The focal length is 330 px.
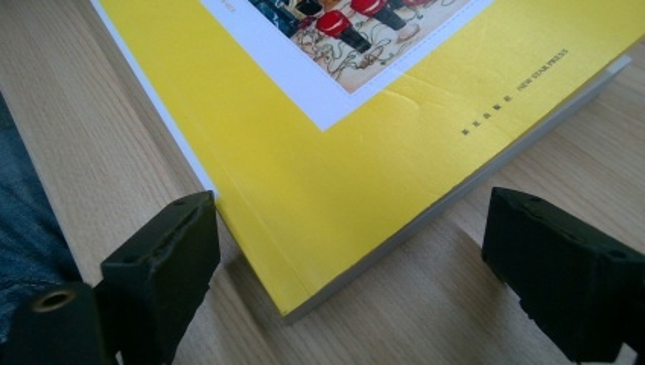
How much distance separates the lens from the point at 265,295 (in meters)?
0.098

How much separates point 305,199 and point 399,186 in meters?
0.026

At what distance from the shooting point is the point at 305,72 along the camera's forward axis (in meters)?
0.115

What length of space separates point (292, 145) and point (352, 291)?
4.7cm

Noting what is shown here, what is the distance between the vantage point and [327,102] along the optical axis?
107mm

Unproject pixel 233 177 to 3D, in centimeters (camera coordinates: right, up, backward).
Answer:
(-2.7, 0.2, -10.0)

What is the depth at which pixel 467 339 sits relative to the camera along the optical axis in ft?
0.294

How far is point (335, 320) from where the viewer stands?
3.70 inches

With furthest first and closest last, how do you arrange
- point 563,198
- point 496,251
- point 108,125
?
point 108,125, point 563,198, point 496,251

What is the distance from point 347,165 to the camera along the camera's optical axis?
0.316 ft

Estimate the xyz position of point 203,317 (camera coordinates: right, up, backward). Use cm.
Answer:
(-3.5, -3.9, -9.6)

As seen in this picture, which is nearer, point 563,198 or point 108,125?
point 563,198

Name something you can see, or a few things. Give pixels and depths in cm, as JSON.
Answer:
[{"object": "book", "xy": [343, 175], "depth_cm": 9.5}]

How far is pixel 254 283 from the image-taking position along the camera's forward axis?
0.328ft

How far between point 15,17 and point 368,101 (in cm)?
19.5

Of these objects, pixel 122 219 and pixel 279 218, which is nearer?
pixel 279 218

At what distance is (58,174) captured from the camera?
4.81 inches

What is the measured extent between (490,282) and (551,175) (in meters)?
0.046
